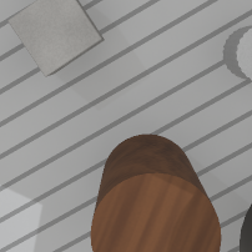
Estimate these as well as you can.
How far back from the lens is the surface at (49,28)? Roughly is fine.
About 9 in
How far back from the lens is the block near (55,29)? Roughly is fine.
About 9 in
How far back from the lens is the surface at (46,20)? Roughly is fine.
About 9 in
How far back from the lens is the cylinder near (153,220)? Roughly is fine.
About 7 in
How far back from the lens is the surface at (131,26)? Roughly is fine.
About 10 in
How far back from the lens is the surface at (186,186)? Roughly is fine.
About 7 in
